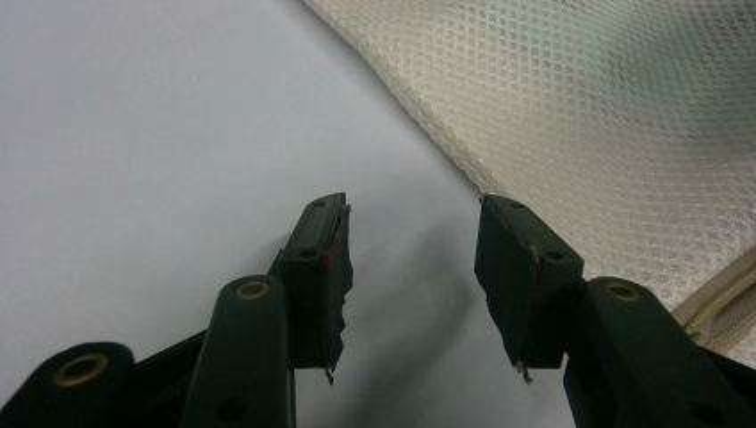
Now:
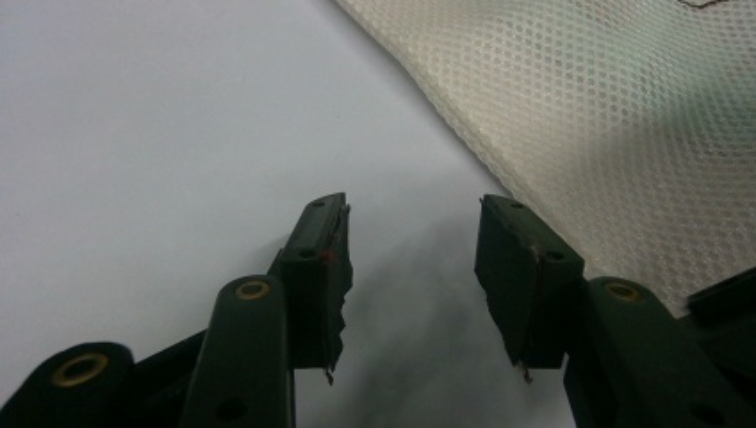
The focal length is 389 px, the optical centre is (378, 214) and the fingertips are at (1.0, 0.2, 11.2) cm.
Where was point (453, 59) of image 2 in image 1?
[414, 49]
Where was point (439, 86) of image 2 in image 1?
[401, 77]
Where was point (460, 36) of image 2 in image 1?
[421, 24]
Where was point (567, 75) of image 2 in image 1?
[533, 61]
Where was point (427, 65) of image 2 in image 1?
[387, 55]
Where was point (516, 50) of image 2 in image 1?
[480, 37]
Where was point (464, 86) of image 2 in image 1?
[426, 76]
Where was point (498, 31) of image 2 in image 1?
[460, 17]
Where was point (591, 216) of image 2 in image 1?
[559, 207]
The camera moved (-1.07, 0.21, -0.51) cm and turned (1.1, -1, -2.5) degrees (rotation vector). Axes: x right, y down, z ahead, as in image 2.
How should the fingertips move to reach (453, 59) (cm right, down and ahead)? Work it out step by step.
Same point in image 1: (414, 49)
Lens distortion: small
With the camera's turn undone = (414, 49) rotated by (-1.1, 1, 2.5) degrees = (428, 59)
Disparity in x = 428 - 453 = -25 px
Pixels from centre = 428 - 378 = 50 px
Depth = (focal length * move right - pixels from centre * move ahead) / disparity = (389 * (-1.07) - 50 * (-0.51)) / (-25) = (-416.23 - (-25.5)) / (-25) = -390.73 / (-25) = 15.6 cm
Right of the camera = (x - centre x) * depth / focal length = (453 - 378) * 15.6 / 389 = 3.0 cm
Down from the camera = (y - centre y) * depth / focal length = (59 - 214) * 15.6 / 389 = -6.2 cm
Offset = (right, down, depth) - fingertips = (3.0, -6.2, 15.6) - (1.0, 0.2, 11.2) = (2.0, -6.4, 4.4) cm
Would closing now pinch that exact spot? no
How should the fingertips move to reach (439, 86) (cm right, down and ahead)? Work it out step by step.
Same point in image 1: (401, 77)
Lens distortion: small
With the camera's turn undone = (401, 77) rotated by (-1.1, 1, 2.5) degrees = (413, 86)
Disparity in x = 413 - 439 = -26 px
Pixels from centre = 413 - 378 = 35 px
Depth = (focal length * move right - pixels from centre * move ahead) / disparity = (389 * (-1.07) - 35 * (-0.51)) / (-26) = (-416.23 - (-17.85)) / (-26) = -398.38 / (-26) = 15.3 cm
Right of the camera = (x - centre x) * depth / focal length = (439 - 378) * 15.3 / 389 = 2.4 cm
Down from the camera = (y - centre y) * depth / focal length = (86 - 214) * 15.3 / 389 = -5.0 cm
Offset = (right, down, depth) - fingertips = (2.4, -5.0, 15.3) - (1.0, 0.2, 11.2) = (1.4, -5.2, 4.1) cm
Would closing now pinch that exact spot? no
